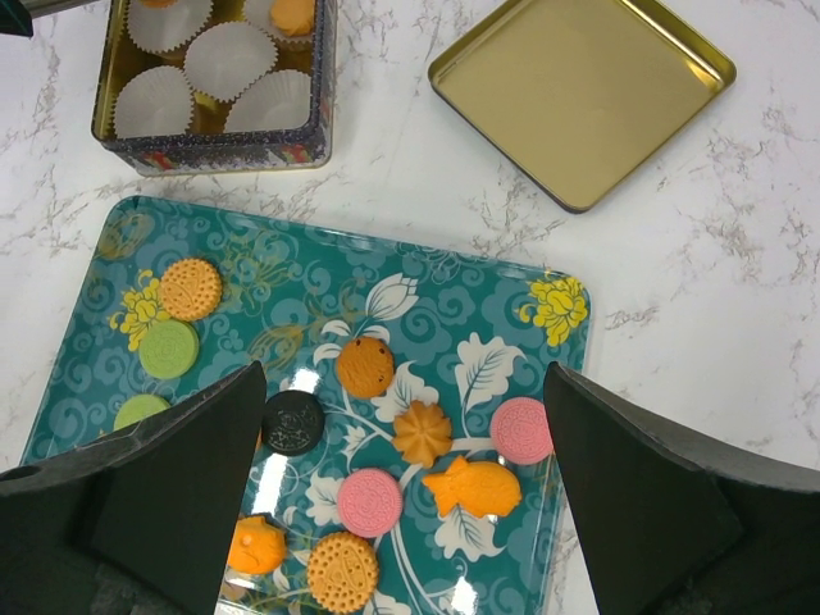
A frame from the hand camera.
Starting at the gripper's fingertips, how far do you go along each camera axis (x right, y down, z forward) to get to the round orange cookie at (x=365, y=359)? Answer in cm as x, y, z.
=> (-2.8, 1.5, 20.6)
